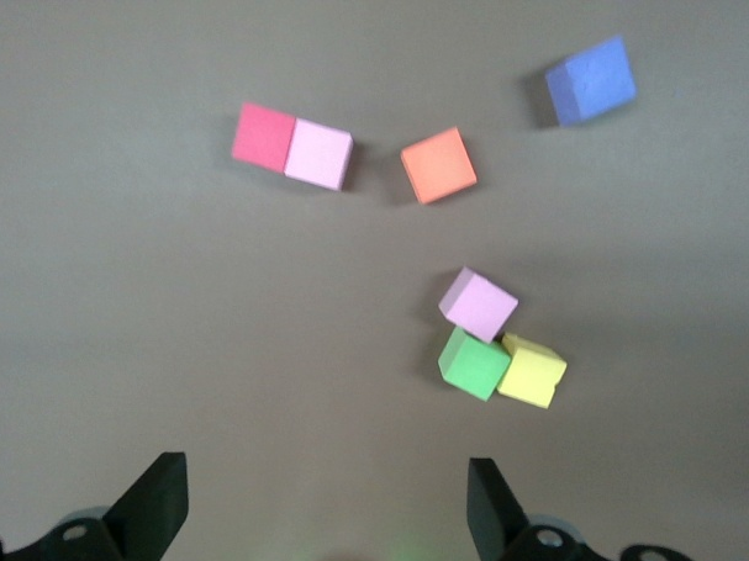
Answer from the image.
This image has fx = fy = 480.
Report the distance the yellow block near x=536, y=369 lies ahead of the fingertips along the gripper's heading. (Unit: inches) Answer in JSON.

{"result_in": 15.1}

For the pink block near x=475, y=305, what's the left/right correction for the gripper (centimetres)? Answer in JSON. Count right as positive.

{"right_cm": 14.2}

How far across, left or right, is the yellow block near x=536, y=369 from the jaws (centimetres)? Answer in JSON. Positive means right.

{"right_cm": 21.5}

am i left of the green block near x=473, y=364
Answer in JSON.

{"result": true}

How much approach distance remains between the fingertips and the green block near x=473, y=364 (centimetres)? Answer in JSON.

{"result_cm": 39.2}

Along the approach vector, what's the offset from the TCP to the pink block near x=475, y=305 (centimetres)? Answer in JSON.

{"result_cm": 38.1}

